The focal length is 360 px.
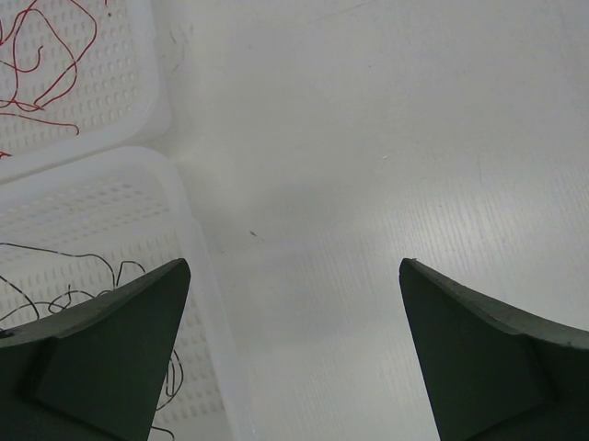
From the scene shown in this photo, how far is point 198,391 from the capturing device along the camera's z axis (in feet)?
1.06

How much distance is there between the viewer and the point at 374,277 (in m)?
0.31

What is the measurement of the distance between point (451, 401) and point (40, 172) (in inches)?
10.93

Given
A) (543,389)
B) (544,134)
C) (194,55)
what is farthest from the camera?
(194,55)

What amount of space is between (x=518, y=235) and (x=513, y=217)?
1.6cm

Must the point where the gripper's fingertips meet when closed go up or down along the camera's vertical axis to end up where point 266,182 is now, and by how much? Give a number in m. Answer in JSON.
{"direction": "up", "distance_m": 0.057}

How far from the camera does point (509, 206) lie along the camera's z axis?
30.1cm

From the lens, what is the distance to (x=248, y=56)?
33.8 cm

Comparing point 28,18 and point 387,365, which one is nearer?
point 387,365

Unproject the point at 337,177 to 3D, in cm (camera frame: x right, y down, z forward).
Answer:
(3.6, -4.3, 32.2)

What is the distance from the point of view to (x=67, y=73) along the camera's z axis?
0.36m

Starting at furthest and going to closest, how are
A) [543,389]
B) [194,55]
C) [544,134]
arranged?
[194,55] > [544,134] > [543,389]

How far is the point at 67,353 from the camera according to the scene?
0.239 ft

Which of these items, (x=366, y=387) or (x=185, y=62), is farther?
(x=185, y=62)

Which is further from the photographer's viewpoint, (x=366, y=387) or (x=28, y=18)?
(x=28, y=18)

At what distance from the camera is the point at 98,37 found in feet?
1.16

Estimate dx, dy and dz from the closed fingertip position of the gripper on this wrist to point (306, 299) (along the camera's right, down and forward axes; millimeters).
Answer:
(10, 48, 172)

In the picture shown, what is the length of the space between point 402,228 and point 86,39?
357mm

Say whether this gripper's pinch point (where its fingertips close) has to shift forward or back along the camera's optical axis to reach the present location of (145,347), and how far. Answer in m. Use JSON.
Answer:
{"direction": "back", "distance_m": 0.040}

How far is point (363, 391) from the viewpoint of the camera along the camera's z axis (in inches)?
12.29

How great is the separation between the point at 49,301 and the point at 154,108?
0.24m

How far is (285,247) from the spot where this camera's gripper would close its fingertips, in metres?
0.18

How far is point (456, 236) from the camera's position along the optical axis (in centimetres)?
30.6

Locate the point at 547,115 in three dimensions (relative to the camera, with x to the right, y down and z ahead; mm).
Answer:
(210, -93, 299)

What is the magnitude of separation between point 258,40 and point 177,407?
1.139 ft

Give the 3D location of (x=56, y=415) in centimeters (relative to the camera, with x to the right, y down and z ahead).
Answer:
(-4.7, 3.7, 7.1)

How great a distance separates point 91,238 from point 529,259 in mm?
388
